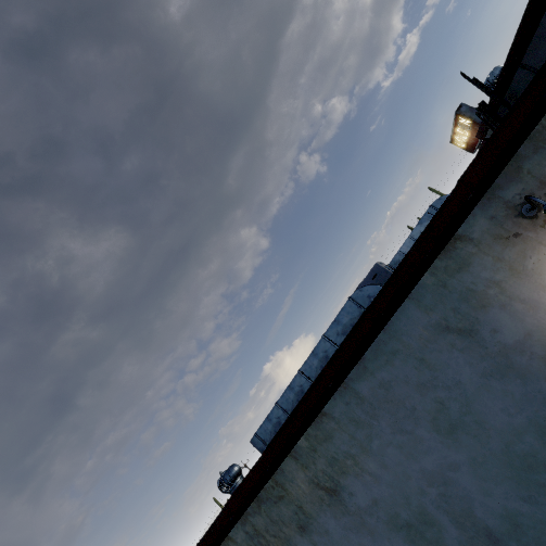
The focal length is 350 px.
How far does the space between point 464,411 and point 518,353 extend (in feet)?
2.61

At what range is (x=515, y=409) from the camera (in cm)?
338

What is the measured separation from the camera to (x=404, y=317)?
3745 mm

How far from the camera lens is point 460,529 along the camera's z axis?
3651 millimetres

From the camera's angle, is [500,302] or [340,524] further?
[340,524]

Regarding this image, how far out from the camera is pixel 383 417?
3.91m

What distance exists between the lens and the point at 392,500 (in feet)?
12.9

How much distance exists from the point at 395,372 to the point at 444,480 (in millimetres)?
1203

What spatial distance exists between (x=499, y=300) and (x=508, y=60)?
5903 mm

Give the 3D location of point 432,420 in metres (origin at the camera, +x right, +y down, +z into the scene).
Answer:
(1.70, 1.57, 3.70)

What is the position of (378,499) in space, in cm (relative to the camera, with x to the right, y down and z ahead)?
(122, 260, 399)

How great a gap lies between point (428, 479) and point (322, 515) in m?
1.41

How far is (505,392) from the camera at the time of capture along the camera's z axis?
3403mm

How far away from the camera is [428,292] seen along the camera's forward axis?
3.63 meters

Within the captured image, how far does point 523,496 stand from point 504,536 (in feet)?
1.60

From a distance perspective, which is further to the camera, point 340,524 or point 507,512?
point 340,524

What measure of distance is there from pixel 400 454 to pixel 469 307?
1794 millimetres

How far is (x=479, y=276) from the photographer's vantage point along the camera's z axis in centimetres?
343

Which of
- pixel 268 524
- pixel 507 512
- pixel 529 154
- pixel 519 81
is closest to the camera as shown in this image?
pixel 529 154

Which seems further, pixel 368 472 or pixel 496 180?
pixel 368 472

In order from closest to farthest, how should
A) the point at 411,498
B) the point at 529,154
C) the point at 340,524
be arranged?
the point at 529,154
the point at 411,498
the point at 340,524

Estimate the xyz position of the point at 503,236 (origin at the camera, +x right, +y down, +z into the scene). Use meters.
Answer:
(2.20, -0.35, 3.32)

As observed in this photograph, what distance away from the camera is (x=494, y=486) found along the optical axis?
3497mm
